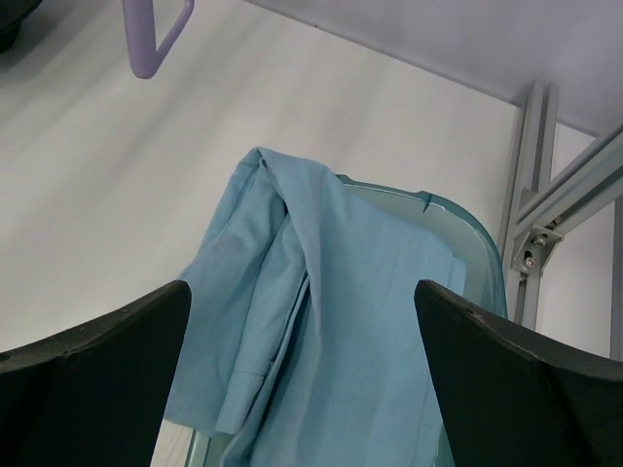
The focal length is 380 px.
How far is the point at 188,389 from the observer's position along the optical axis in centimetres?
27.2

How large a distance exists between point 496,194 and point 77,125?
57.7cm

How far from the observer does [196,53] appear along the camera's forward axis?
590 millimetres

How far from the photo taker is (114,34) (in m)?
0.590

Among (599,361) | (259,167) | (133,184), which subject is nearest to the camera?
(599,361)

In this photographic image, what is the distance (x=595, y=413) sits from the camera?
2.26 inches

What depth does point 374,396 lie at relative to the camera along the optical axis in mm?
335

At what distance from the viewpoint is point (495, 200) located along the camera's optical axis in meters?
0.524

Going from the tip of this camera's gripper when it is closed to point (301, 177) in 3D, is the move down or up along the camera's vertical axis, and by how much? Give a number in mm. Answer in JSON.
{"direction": "up", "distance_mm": 71}

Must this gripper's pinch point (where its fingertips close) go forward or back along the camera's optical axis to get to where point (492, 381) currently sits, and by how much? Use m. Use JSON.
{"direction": "back", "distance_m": 0.060}

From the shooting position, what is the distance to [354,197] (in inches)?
14.83

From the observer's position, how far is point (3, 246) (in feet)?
1.353

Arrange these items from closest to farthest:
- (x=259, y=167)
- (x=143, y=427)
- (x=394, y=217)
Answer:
1. (x=143, y=427)
2. (x=259, y=167)
3. (x=394, y=217)

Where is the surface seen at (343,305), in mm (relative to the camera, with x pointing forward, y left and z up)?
(349, -29, -62)

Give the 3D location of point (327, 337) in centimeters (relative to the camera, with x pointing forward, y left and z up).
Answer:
(33.9, -1.4, -8.9)

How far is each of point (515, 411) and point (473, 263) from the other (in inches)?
13.40

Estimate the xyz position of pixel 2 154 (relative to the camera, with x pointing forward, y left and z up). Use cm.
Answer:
(46.6, 38.2, 10.2)

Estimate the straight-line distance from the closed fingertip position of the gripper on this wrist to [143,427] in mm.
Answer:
70

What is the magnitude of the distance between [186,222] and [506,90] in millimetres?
562

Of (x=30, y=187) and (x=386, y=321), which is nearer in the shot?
(x=386, y=321)

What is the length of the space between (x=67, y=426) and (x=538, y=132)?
63.2 cm

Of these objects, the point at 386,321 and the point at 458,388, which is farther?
the point at 386,321

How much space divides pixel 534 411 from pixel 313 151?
0.479 m

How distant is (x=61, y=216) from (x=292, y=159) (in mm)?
290

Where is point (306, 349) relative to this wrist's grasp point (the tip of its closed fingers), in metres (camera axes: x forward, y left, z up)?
(0.135, 0.000, -0.064)

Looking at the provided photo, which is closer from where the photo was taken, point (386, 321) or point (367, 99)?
point (386, 321)

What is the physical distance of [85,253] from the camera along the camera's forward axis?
420 mm
